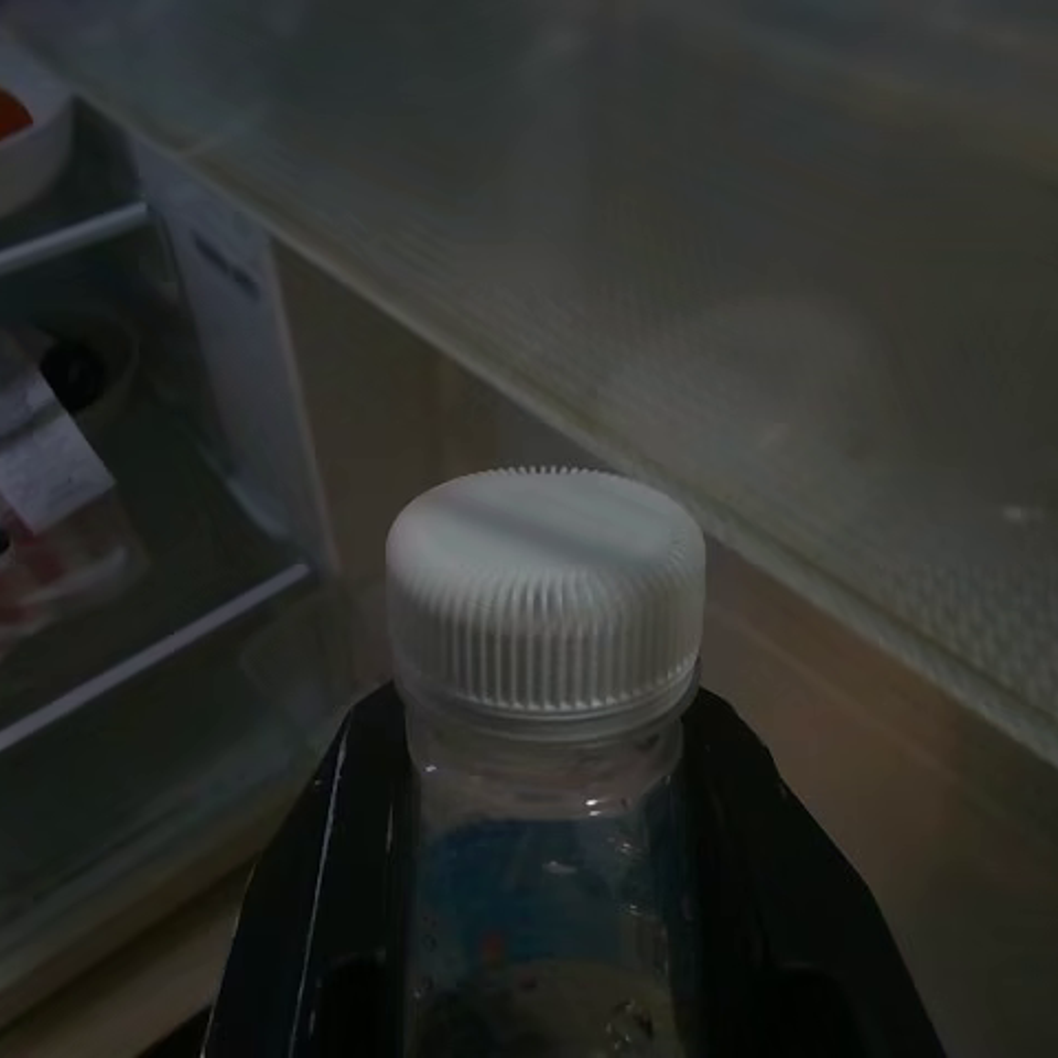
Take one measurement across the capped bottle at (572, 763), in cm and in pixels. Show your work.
Actual size ≈ 2.3 cm
Endpoints: (415, 763), (677, 763)
Size in pixels = 677 - 415 = 262 px
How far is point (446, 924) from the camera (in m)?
0.076
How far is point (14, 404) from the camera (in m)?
0.492
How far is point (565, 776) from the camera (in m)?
0.074
